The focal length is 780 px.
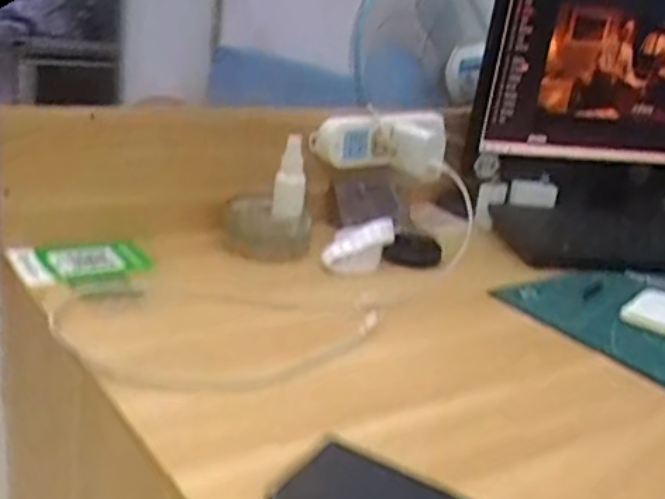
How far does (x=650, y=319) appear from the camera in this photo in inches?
28.53

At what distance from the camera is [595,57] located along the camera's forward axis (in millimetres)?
997

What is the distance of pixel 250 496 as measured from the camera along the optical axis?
16.27 inches

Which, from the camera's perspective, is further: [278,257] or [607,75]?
[607,75]

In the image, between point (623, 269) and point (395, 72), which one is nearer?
point (623, 269)

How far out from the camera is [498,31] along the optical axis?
95.5 cm

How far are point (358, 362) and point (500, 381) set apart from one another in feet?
0.363

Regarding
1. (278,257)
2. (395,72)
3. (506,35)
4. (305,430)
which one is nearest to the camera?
(305,430)

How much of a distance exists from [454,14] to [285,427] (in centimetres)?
105.3

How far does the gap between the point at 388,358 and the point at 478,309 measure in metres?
0.139

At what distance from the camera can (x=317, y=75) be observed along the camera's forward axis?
1.389 m

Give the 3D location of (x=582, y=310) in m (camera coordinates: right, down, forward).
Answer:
(0.244, 0.060, 0.762)

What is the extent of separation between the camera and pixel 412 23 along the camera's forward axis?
132.7 centimetres

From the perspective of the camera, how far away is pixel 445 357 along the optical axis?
0.626m

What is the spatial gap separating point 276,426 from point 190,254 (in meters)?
0.286

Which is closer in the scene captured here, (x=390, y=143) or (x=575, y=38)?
(x=390, y=143)

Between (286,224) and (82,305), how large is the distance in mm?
245

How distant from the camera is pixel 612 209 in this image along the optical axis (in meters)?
1.021

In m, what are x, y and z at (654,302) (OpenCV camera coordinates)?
(0.313, 0.051, 0.760)

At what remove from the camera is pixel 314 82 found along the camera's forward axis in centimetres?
139.8

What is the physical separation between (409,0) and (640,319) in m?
0.768

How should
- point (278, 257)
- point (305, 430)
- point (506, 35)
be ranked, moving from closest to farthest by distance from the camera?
point (305, 430)
point (278, 257)
point (506, 35)

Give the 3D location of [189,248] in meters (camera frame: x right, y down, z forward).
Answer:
(-0.141, -0.001, 0.776)
